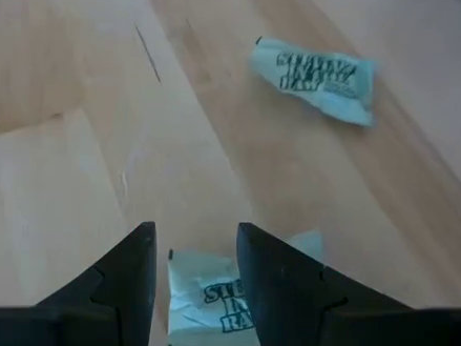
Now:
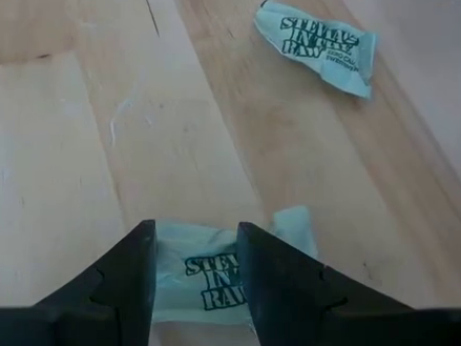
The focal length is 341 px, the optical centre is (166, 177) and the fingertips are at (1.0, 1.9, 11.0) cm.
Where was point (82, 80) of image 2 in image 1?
[92, 134]
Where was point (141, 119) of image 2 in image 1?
[149, 167]
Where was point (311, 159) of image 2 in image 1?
[317, 189]
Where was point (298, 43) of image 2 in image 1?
[295, 78]
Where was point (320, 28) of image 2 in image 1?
[316, 61]
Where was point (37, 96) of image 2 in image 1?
[53, 153]
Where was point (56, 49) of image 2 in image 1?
[67, 108]
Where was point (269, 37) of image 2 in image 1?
[266, 75]
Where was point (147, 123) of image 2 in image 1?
[155, 170]
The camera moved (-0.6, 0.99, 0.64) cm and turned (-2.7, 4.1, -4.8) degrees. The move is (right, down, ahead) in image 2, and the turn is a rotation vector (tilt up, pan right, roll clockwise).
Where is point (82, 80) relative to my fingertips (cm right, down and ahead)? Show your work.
Same point in image 1: (92, 134)
Lens distortion: small
With the camera's turn undone = (92, 134) rotated by (2.7, -4.1, 4.8) degrees = (70, 109)
Disparity in y = 109 - 80 = 29 px
Pixels from centre = 109 - 177 = -68 px
Depth = (focal length · move down - pixels from centre · move ahead) / disparity = (341 · 0.99 - (-68) · 0.64) / 29 = (337.59 - (-43.52)) / 29 = 381.11 / 29 = 13.1 cm
Right of the camera = (x - centre x) · depth / focal length = (82 - 166) · 13.1 / 341 = -3.2 cm
Down from the camera = (y - centre y) · depth / focal length = (80 - 177) · 13.1 / 341 = -3.7 cm
Offset = (right, down, depth) - fingertips = (-3.2, -3.7, 13.1) - (1.0, 1.9, 11.0) = (-4.2, -5.6, 2.1) cm
Is that point where the fingertips would close? no
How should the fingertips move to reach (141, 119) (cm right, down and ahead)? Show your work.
Same point in image 1: (149, 167)
Lens distortion: small
With the camera's turn undone = (149, 167) rotated by (2.7, -4.1, 4.8) degrees = (126, 148)
Disparity in y = 148 - 119 = 29 px
Pixels from centre = 148 - 177 = -29 px
Depth = (focal length · move down - pixels from centre · move ahead) / disparity = (341 · 0.99 - (-29) · 0.64) / 29 = (337.59 - (-18.56)) / 29 = 356.15 / 29 = 12.3 cm
Right of the camera = (x - centre x) · depth / focal length = (141 - 166) · 12.3 / 341 = -0.9 cm
Down from the camera = (y - centre y) · depth / focal length = (119 - 177) · 12.3 / 341 = -2.1 cm
Offset = (right, down, depth) - fingertips = (-0.9, -2.1, 12.3) - (1.0, 1.9, 11.0) = (-1.9, -4.0, 1.3) cm
Is that point where the fingertips would close? no
